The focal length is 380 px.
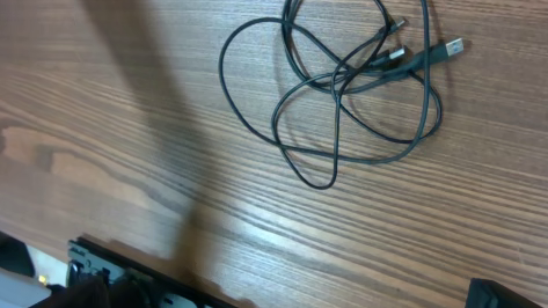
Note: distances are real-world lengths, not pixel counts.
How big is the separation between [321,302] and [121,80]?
36.4cm

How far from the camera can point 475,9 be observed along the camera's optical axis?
29.4cm

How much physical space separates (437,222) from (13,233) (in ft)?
2.249

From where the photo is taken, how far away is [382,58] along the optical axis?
32.3cm

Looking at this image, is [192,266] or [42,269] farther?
[42,269]

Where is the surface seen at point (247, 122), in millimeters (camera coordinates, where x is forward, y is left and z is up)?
(408, 28, 34)

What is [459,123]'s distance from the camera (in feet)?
1.020

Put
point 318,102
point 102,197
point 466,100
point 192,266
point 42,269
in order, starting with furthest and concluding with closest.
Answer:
point 42,269 → point 102,197 → point 192,266 → point 318,102 → point 466,100

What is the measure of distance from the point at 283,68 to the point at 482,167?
8.11 inches

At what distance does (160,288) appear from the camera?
46.7cm

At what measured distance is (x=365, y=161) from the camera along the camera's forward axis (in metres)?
0.354

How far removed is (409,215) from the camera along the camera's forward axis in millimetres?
342

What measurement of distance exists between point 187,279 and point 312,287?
17.5 cm

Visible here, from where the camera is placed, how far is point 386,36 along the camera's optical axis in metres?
0.325

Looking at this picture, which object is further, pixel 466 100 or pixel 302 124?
pixel 302 124

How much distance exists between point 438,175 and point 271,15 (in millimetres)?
222

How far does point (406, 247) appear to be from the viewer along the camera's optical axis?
347 millimetres

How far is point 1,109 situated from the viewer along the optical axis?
620 mm

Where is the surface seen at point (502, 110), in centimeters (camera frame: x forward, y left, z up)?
(29.5, -18.5, 3.5)

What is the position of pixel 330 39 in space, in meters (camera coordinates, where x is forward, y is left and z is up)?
(0.353, -0.054, 0.108)

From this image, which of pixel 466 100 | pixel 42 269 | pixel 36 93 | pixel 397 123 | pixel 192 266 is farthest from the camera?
pixel 42 269

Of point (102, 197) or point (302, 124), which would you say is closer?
point (302, 124)

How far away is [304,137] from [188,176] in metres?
0.161
